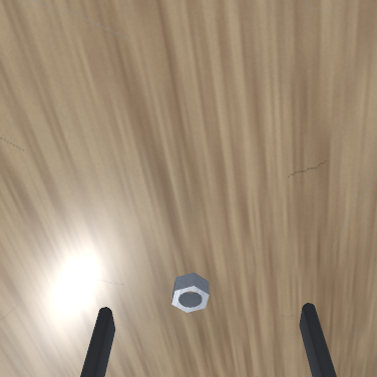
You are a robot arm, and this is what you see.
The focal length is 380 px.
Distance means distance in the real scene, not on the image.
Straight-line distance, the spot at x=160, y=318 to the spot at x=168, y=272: 3 cm.
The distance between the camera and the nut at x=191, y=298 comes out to 15 cm.
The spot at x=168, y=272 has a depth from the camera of 15 cm.
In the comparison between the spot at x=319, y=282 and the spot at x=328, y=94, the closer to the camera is the spot at x=328, y=94.
